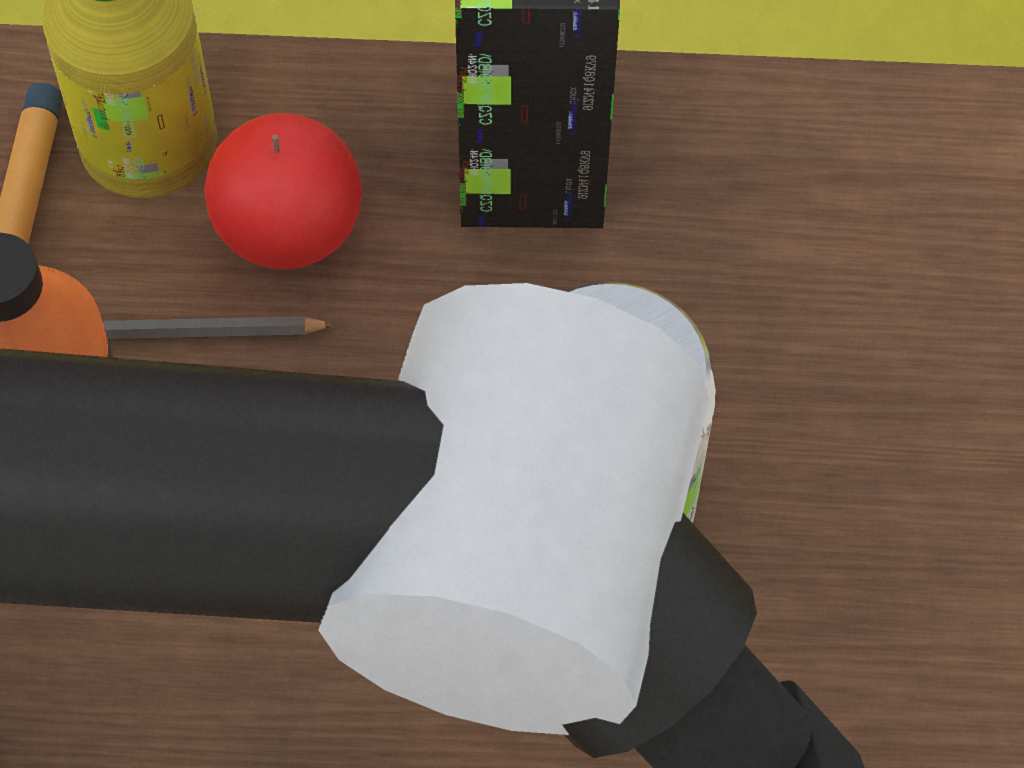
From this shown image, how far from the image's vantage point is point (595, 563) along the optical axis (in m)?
0.63

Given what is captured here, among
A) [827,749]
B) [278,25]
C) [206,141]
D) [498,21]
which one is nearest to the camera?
[827,749]

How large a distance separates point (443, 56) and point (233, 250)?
5.98 inches

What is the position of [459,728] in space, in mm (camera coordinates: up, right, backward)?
(-137, -21, -886)

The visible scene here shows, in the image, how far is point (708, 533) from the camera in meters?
0.93

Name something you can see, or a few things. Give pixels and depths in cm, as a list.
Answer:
- box (535, 110): 91.8 cm

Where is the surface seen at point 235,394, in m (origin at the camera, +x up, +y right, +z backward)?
(-0.003, -0.080, -0.644)

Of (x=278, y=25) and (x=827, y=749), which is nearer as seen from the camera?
(x=827, y=749)

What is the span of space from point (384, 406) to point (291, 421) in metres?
0.03

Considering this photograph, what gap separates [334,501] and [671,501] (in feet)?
0.34

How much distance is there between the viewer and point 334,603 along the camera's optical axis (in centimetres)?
64.1

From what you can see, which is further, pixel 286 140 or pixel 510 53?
pixel 286 140

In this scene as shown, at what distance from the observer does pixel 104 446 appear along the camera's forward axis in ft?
2.05

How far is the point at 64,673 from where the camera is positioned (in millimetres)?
896

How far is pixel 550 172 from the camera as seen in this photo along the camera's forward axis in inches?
37.71

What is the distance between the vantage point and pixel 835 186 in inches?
39.73

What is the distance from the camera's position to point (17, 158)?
39.16 inches

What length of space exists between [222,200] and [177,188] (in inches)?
2.63
